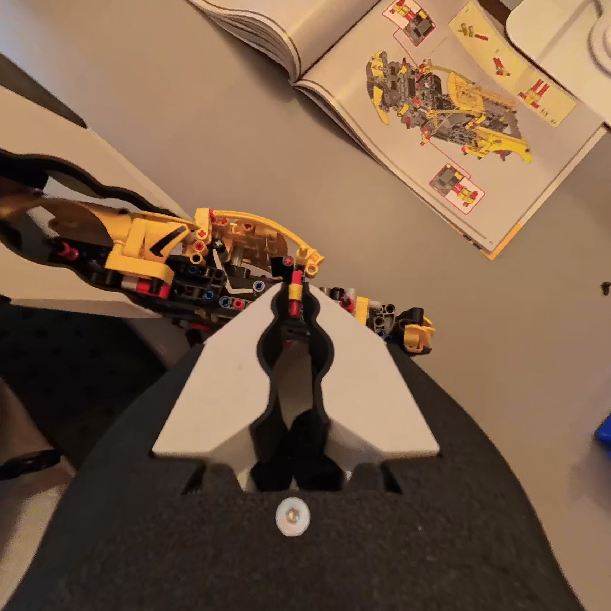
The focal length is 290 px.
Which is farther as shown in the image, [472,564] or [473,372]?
[473,372]

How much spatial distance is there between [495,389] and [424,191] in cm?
20.0

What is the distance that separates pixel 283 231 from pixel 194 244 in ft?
0.181

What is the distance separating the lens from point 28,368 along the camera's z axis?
227mm

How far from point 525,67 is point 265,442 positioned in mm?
448

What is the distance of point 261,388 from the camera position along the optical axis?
3.06 inches

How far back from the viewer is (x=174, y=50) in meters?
0.307

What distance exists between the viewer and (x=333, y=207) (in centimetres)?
28.7

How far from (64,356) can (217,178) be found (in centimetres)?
21.0

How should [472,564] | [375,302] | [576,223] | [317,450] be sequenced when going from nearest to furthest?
[472,564]
[375,302]
[317,450]
[576,223]

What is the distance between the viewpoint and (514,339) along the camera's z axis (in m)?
0.273

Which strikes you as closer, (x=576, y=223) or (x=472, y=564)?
(x=472, y=564)

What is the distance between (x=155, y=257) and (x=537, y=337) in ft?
1.071

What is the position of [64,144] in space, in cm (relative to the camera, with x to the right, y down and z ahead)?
(-11.0, -7.3, 13.1)

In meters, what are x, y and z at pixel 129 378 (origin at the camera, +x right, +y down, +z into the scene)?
(-0.147, 0.061, 0.232)

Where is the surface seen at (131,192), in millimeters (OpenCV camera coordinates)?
(-90, -57, 148)

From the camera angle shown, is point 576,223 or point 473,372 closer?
point 473,372

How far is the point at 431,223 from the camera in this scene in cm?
29.0

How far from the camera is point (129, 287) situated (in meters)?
0.151

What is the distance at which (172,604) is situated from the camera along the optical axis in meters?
0.038

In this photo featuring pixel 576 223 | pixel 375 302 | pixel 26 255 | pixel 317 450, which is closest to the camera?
pixel 26 255

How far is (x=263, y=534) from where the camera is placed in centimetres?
4.5

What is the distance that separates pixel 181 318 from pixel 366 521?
0.592 feet
